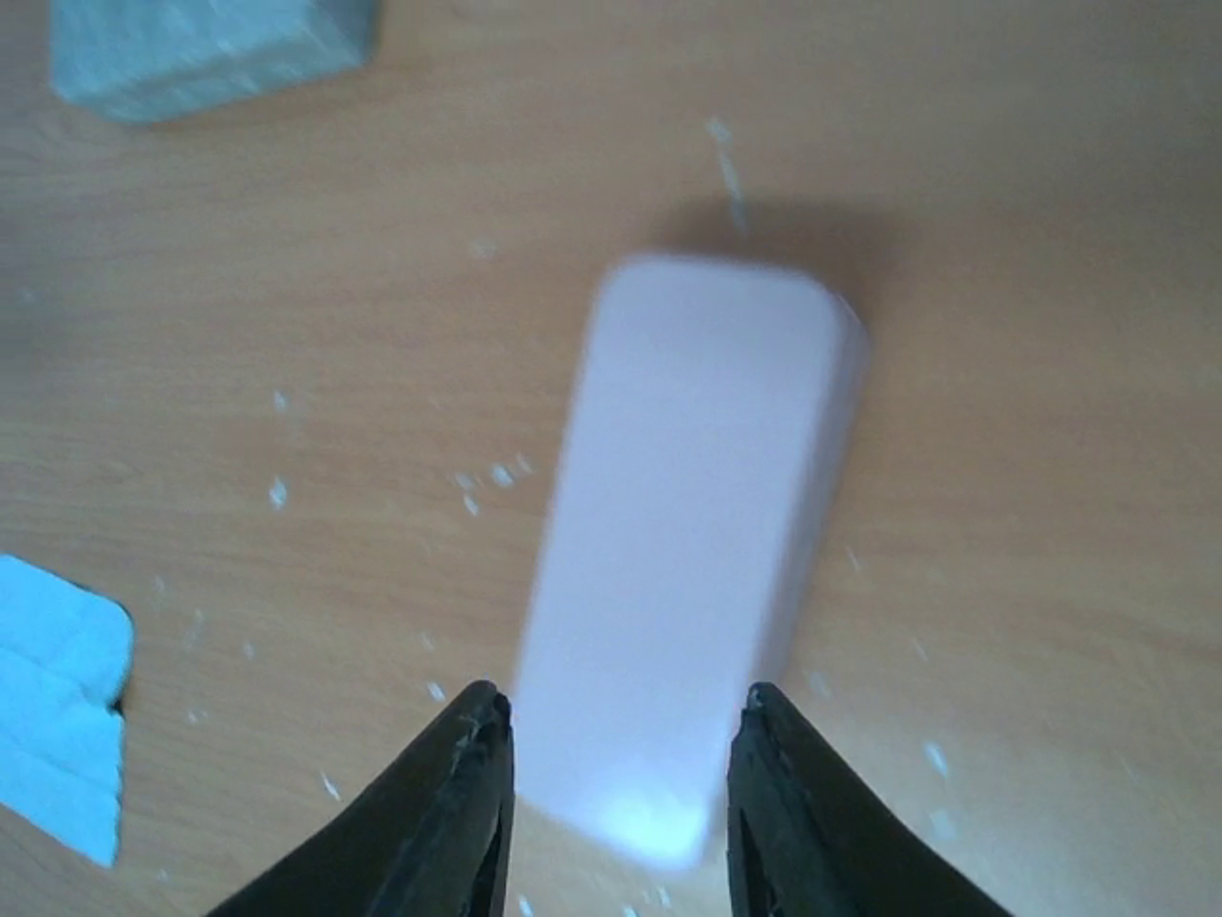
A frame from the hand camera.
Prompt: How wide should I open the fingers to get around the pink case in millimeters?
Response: 73 mm

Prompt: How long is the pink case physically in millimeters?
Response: 159 mm

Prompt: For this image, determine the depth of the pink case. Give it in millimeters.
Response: 190 mm

